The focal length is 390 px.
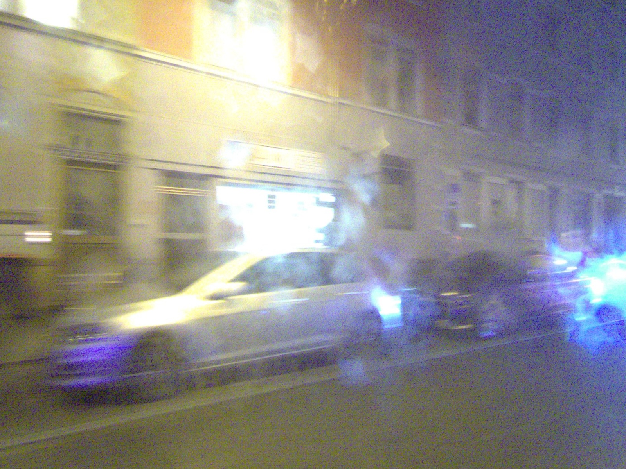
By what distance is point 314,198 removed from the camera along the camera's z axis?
1095 cm

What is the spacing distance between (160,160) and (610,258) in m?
12.8

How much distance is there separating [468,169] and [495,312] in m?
8.12

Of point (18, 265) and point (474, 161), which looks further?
point (474, 161)

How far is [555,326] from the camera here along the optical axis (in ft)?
23.5

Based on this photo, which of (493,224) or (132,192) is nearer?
(132,192)

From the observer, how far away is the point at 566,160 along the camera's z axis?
1671 cm

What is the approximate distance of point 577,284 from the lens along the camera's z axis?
25.0ft

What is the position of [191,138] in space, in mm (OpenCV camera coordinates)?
(-2655, -2006, 8399)

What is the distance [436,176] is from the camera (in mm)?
12055

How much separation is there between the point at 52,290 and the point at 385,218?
8.60 metres

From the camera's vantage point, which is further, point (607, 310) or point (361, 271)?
point (607, 310)

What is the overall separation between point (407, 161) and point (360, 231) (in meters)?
2.84

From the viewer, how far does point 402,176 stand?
13.6 meters

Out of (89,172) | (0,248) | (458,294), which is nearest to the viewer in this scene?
(458,294)

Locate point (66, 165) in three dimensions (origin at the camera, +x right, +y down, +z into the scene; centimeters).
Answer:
(-477, -129, 746)

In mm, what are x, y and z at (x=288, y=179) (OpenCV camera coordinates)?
(-623, -1319, 9660)

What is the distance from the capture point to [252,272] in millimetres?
5645

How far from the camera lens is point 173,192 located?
844 cm

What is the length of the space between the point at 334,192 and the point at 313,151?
1.50 metres

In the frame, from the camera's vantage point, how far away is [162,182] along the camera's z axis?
8.33 meters

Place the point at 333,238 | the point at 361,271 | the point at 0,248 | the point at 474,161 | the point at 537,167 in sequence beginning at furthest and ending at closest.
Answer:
the point at 537,167 > the point at 474,161 > the point at 333,238 > the point at 0,248 > the point at 361,271

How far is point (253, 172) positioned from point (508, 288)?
19.4 ft
